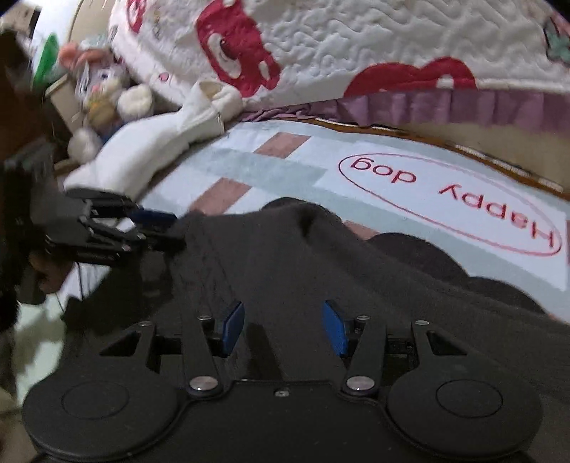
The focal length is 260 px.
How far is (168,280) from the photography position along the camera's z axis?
0.224 meters

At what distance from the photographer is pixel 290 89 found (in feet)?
1.298

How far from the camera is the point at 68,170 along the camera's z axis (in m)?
0.598

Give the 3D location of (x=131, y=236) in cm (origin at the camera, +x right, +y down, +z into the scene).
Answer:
(-14.0, -1.1, 22.4)

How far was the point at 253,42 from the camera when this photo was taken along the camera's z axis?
1.183 ft

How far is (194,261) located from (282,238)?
8.4cm

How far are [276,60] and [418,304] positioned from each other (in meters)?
0.421

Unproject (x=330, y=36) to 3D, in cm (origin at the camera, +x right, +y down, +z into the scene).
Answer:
(6.8, -29.0, 27.8)

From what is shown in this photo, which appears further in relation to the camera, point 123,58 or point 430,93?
point 123,58

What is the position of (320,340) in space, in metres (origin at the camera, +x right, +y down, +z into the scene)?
(0.023, 0.054, 0.150)

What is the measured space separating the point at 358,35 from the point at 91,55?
83.3 cm

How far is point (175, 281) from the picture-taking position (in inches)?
8.63

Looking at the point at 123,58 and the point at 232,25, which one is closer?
the point at 232,25

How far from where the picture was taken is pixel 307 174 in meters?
0.323

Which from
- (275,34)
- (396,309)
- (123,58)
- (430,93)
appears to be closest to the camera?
(396,309)

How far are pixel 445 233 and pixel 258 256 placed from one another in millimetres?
170

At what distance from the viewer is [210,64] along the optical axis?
1.592 feet

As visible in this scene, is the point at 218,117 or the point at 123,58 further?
the point at 123,58

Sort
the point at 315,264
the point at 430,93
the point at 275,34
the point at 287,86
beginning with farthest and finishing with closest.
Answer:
the point at 287,86 > the point at 275,34 > the point at 430,93 > the point at 315,264

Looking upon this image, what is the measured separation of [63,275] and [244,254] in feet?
0.649

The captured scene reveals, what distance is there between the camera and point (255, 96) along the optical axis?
1.548 ft

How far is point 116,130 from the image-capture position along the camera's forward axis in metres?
0.666

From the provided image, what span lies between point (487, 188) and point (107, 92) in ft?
3.144
